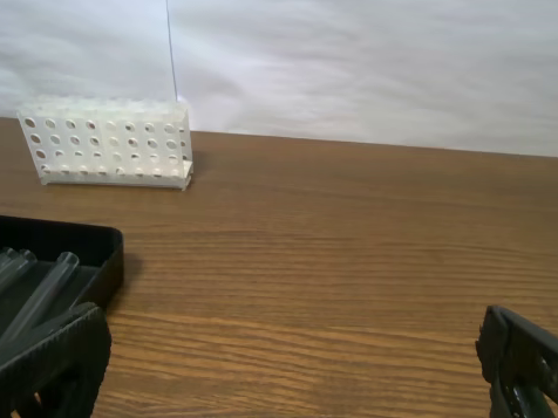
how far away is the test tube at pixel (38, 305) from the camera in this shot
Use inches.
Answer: roughly 11.9in
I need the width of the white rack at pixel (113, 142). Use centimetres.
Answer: roughly 9.9cm
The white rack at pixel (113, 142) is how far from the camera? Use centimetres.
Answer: roughly 44.1cm
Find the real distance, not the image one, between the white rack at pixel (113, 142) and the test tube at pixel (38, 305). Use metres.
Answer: roughly 0.207m
